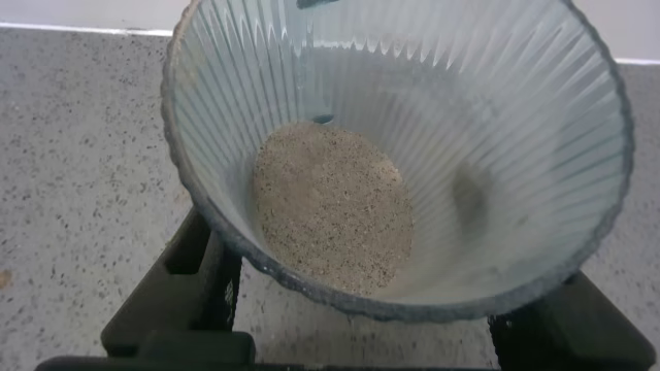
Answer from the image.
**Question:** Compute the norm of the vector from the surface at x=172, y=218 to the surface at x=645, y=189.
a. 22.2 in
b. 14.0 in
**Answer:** b. 14.0 in

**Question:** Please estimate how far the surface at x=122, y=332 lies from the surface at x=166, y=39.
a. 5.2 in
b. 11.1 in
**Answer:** b. 11.1 in

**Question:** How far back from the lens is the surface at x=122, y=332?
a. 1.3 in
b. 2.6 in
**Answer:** b. 2.6 in

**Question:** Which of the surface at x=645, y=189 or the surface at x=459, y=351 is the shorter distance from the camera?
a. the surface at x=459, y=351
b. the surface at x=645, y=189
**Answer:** a. the surface at x=459, y=351

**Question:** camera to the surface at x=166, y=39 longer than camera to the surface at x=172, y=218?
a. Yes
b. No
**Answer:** a. Yes

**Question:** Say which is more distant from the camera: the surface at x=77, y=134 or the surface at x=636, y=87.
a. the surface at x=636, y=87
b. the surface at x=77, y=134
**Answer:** a. the surface at x=636, y=87

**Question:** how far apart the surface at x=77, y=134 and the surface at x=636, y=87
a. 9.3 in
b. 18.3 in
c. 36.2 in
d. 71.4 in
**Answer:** b. 18.3 in

